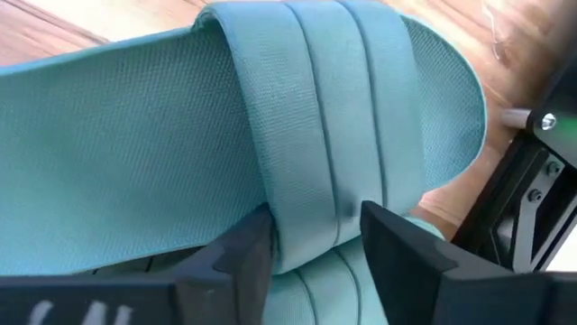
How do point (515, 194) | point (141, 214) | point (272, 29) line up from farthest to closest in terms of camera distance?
point (515, 194), point (141, 214), point (272, 29)

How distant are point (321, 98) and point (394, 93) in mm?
27

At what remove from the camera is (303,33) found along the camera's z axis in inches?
3.50

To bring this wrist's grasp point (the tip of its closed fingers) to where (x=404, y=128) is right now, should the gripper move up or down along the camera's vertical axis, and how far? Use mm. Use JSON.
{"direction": "up", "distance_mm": 31}

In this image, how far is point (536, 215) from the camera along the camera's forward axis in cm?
20.8

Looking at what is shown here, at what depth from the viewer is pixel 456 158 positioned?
0.124 metres

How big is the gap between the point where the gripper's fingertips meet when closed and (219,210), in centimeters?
3.9

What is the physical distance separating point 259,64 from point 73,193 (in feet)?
0.257

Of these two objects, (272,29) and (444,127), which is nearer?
(272,29)

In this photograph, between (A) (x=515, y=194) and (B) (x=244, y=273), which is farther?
(A) (x=515, y=194)

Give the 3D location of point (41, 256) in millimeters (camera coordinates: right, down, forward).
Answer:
(-89, 32, 101)

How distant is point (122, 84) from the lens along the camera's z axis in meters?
0.091

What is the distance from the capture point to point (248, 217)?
0.090 m

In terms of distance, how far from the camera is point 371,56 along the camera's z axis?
9.4 cm

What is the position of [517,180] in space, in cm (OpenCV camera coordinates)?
(14.9, 1.1, 19.5)

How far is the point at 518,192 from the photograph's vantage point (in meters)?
0.194

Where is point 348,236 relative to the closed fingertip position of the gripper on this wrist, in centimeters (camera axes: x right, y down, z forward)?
(1.0, 1.0, 0.6)

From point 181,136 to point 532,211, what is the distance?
0.222 metres

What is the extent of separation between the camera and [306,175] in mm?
96

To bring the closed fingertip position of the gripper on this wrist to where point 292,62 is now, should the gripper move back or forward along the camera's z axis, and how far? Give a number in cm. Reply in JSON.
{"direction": "back", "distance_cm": 2.1}

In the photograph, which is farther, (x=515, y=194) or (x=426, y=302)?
(x=515, y=194)

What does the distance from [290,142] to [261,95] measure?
1.7 cm

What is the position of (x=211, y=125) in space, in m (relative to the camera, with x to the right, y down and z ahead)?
(-0.029, -0.013, 0.101)

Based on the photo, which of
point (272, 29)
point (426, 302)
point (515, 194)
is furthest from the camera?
point (515, 194)

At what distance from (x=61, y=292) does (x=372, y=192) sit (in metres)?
0.094

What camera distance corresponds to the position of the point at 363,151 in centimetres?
10.1

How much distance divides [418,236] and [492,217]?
0.523 feet
